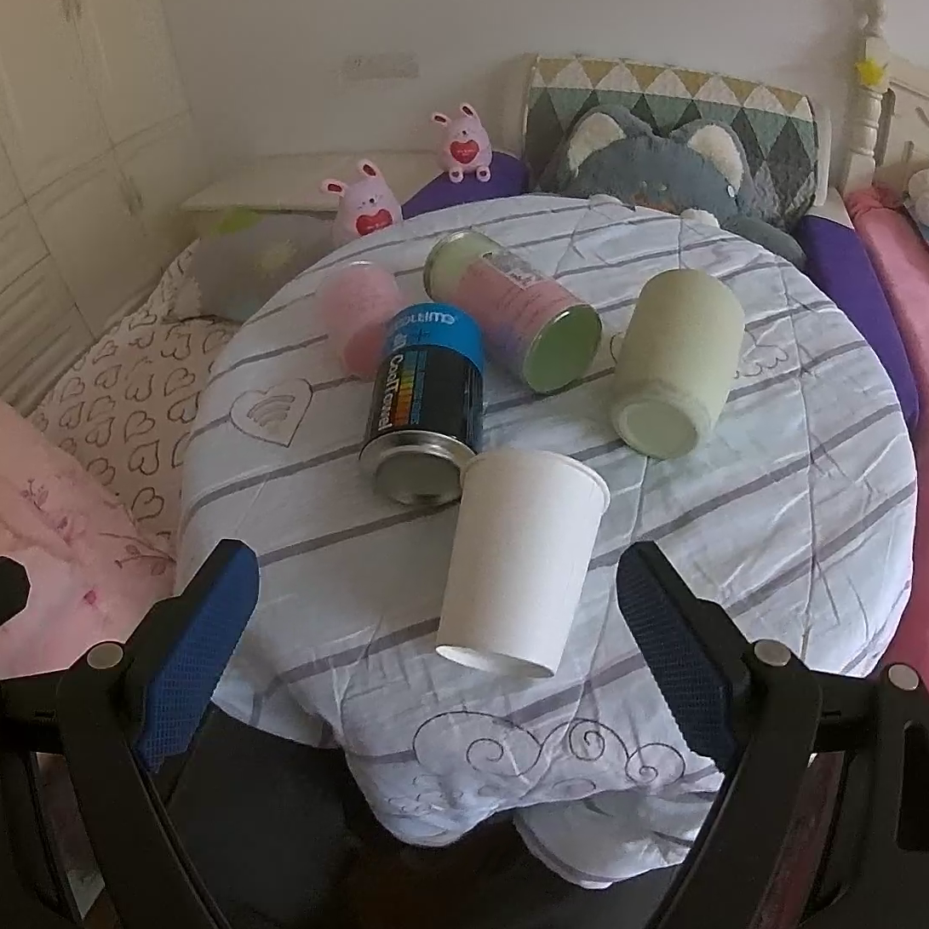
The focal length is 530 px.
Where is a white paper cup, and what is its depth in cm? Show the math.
Location: (529, 519)
Edges: (452, 551), (586, 573)
Apparent size = √((586 − 452)² + (573 − 551)²) = 136 px
Physical size ≈ 5.8 cm
Distance = focal length × physical size / apparent size = 530 × 5.8 / 136 = 22.6 cm
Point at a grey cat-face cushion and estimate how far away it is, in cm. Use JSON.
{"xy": [609, 154], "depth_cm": 91.4}
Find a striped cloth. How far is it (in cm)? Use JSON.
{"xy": [788, 519], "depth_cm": 24.6}
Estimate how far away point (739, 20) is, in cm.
79.1
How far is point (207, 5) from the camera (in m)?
1.321
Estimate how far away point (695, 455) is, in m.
0.290
